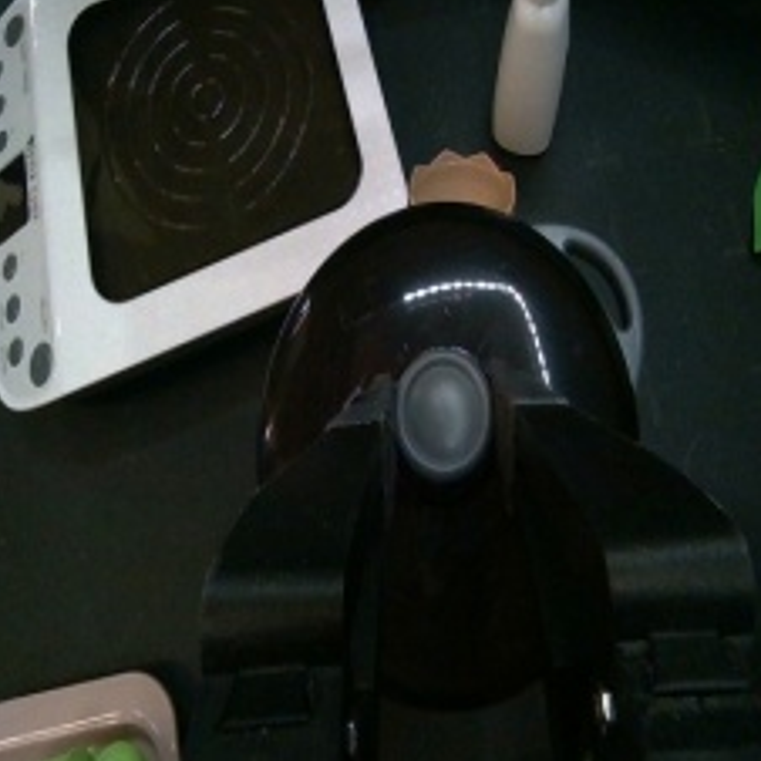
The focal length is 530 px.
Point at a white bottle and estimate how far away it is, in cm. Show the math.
Position in the image: (537, 42)
Edge pixels: (502, 40), (565, 49)
Apparent span = √((565 - 502)² + (49 - 40)²) = 64 px
Real span ≈ 2.5 cm
Distance from the camera = focal length · real span / apparent span = 530 · 2.5 / 64 = 20.7 cm
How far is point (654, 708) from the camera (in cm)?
6.7
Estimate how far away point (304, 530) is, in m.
0.079
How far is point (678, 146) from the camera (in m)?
0.244
